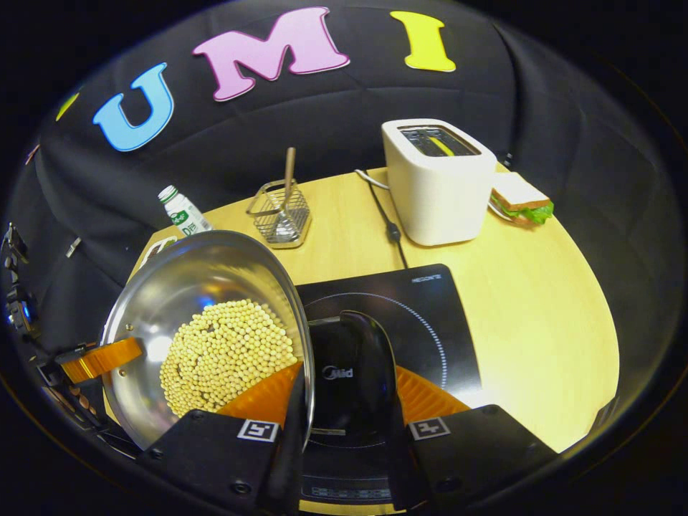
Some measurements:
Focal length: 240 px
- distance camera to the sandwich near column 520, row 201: 30 centimetres
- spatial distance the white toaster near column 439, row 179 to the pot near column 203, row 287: 33 centimetres
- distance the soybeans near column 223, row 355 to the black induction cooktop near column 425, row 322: 23 centimetres
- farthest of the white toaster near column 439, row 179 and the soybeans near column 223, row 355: The white toaster
